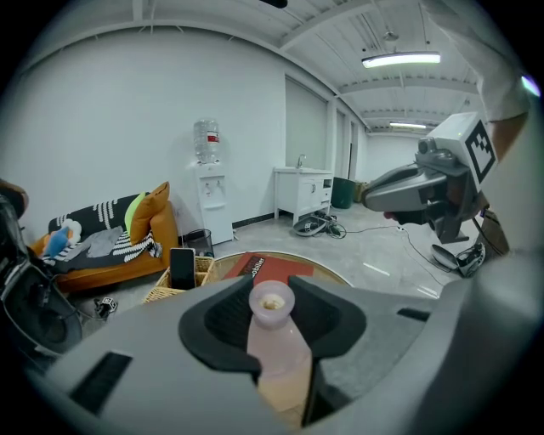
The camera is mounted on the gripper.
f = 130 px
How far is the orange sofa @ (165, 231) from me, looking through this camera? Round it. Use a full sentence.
The orange sofa @ (165, 231) lies at roughly 70 cm from the camera.
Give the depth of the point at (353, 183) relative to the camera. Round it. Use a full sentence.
From where the picture was taken, the point at (353, 183) is about 232 cm away.
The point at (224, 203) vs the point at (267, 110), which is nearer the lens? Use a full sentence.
Of the point at (224, 203) and the point at (267, 110), nearest the camera position is the point at (224, 203).
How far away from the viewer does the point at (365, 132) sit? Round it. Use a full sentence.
The point at (365, 132) has a depth from the camera of 403 cm.
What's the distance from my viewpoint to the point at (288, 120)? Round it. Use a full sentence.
The point at (288, 120) appears at a camera distance of 187 cm.
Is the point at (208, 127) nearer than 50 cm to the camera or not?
no
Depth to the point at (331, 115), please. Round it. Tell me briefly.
The point at (331, 115) is at a depth of 248 cm.
